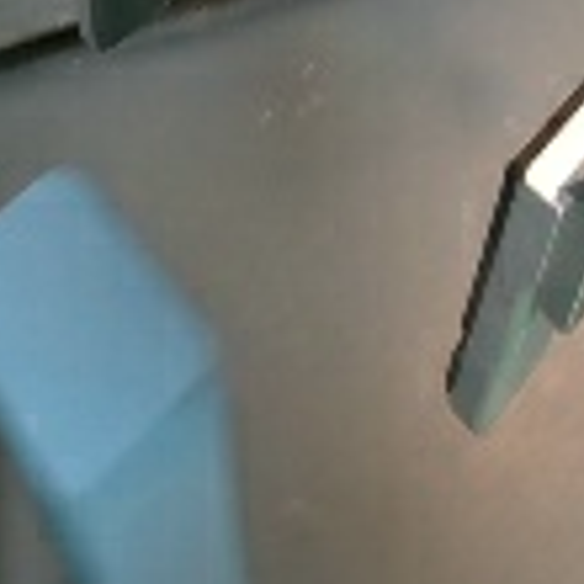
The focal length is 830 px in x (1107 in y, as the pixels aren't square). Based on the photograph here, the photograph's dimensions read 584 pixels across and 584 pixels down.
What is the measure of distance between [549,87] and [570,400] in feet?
0.335

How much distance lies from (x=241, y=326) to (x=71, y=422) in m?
0.135

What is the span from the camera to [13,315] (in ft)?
0.478

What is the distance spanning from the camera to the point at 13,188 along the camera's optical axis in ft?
0.989

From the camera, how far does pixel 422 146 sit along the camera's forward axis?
0.302m

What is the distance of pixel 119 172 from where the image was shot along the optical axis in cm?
30.3

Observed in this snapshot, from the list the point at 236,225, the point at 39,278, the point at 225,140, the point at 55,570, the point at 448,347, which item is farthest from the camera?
the point at 225,140

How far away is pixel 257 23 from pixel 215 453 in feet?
0.689

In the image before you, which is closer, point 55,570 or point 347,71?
point 55,570

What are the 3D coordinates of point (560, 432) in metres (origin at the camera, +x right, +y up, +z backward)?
(0.078, -0.031, -0.247)

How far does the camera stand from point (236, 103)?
1.040 feet

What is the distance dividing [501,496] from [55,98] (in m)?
0.201

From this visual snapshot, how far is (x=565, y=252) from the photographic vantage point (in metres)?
0.118

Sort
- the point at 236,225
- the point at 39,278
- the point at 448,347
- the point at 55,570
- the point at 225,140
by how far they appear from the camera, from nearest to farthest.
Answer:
the point at 39,278 < the point at 55,570 < the point at 448,347 < the point at 236,225 < the point at 225,140

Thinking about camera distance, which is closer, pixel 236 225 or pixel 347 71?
pixel 236 225

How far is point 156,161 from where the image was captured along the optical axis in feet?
0.998

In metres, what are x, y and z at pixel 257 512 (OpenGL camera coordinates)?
(-0.010, -0.048, -0.237)

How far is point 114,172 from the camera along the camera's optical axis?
30.3 cm

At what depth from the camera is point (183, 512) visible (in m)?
0.157

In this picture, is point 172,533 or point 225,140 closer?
point 172,533

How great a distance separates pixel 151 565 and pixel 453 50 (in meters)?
0.218

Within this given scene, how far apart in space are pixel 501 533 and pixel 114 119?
0.181 meters

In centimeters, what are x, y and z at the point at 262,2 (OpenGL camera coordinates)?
(-1.2, 8.9, -34.4)
